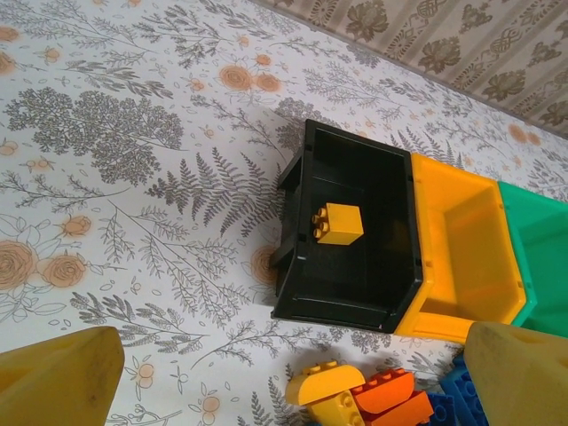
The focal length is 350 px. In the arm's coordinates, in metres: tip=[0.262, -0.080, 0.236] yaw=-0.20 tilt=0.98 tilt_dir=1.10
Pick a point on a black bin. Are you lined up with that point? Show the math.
Black bin: pixel (306, 297)
Spot straight below the gripper: (190, 373)
Error right in the image ≈ 0.083 m
Error up in the image ≈ 0.058 m
Image right, in the arm's axes = (cos(yaw), sin(yaw)) = (cos(-0.20), sin(-0.20)) = (0.980, -0.199)
Image up, in the arm's axes = (-sin(yaw), cos(yaw)) = (0.199, 0.980)
Move = error right × image right + error up × image up = 0.083 × (0.980, -0.199) + 0.058 × (0.199, 0.980) = (0.093, 0.040) m
Goal = tip + move = (0.262, -0.080) + (0.093, 0.040) = (0.355, -0.040) m
Length of the move = √(0.093² + 0.040²) = 0.101 m
Lined up (within 0.02 m)? 0.101 ≥ 0.02, so no
